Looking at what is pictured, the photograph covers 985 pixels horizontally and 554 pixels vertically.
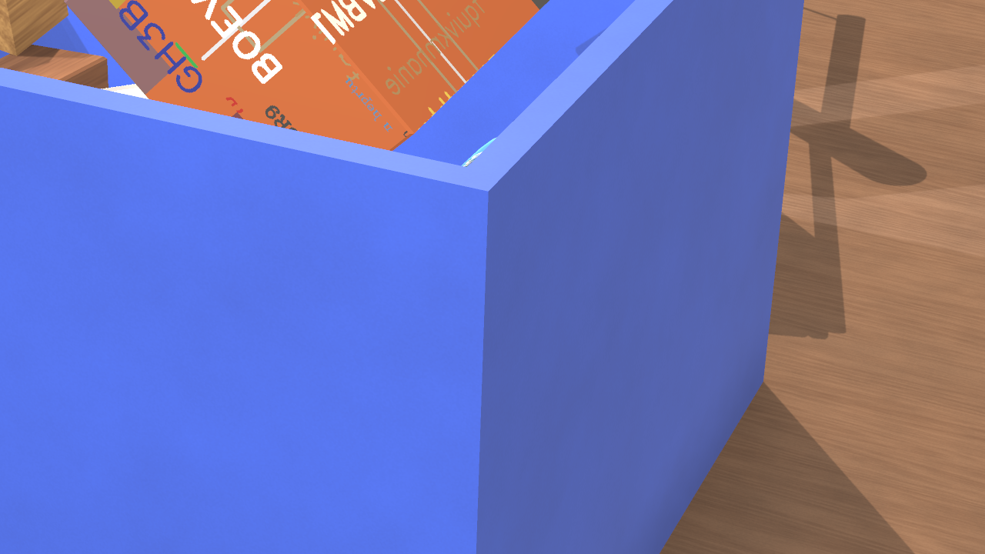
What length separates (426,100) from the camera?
614 mm

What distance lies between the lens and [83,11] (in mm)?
628

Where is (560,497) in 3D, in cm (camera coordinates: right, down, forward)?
(2.0, 6.4, 63.1)

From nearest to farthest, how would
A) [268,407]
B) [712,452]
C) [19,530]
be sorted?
[268,407] → [19,530] → [712,452]

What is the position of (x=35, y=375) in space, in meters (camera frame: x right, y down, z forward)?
(-0.127, 0.027, 0.603)

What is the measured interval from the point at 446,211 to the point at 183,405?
108 millimetres

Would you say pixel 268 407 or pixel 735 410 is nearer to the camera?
pixel 268 407

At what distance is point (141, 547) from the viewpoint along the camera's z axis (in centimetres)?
61.6

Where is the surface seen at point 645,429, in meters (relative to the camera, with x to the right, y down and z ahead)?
(0.050, 0.050, 0.707)

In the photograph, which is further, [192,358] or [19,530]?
[19,530]

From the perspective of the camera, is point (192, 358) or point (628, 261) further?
point (628, 261)

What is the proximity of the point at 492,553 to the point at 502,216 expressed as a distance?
10.3cm

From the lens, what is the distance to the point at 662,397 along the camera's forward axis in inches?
28.33

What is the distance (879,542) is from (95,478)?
0.985ft

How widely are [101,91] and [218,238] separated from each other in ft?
0.163

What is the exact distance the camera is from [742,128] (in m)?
0.742

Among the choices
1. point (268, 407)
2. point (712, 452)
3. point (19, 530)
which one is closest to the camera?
point (268, 407)

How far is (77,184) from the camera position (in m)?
0.566

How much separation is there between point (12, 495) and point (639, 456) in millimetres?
203

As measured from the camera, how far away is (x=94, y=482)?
0.612 meters

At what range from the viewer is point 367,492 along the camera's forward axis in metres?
0.574

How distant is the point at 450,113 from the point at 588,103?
0.286m

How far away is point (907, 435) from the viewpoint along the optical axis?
32.91 inches
